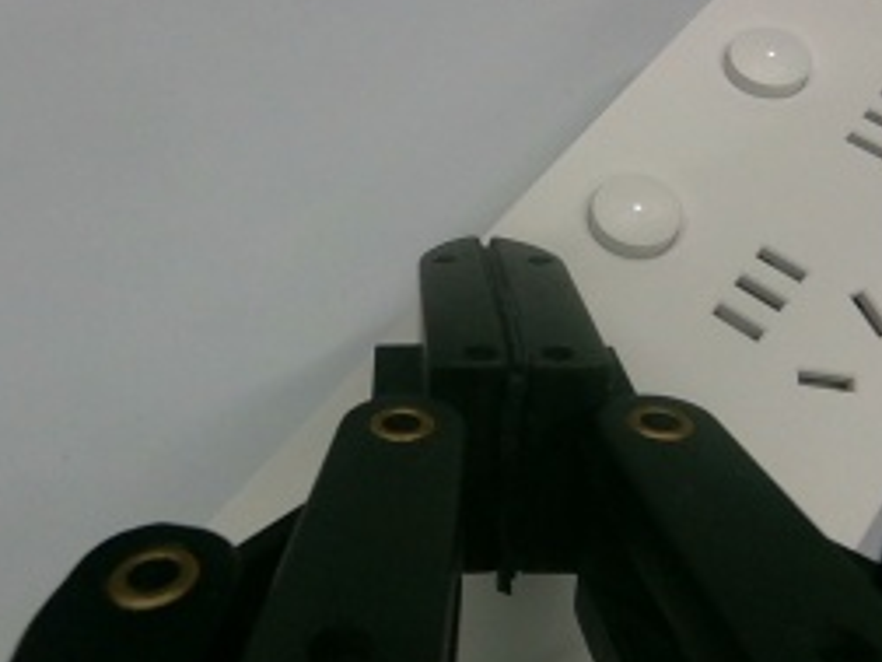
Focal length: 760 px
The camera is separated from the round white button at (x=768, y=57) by 13.4 centimetres.
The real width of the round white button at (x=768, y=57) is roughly 1.5 centimetres.
